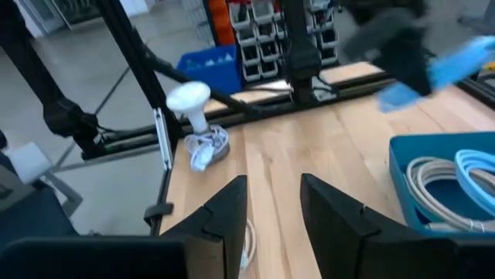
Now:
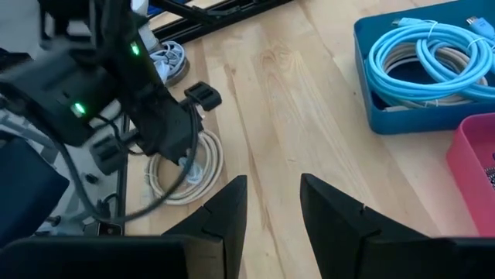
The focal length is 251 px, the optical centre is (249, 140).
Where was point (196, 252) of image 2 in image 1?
on the gripper
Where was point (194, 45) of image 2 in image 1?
[236, 130]
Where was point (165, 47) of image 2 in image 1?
[213, 131]
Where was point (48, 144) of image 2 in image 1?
[72, 197]
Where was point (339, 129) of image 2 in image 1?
hidden
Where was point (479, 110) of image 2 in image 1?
out of view
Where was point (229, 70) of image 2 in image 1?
[266, 158]
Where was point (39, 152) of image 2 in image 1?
[61, 203]
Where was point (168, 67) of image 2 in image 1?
[213, 148]
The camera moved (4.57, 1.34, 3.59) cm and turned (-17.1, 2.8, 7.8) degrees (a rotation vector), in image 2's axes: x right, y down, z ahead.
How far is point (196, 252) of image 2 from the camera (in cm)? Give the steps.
Match in image 1: it moves with the camera, so can't triangulate
Depth ~ 3.8 cm
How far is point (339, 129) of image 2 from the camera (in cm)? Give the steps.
Match in image 1: hidden, so can't triangulate
Depth ~ 38.5 cm
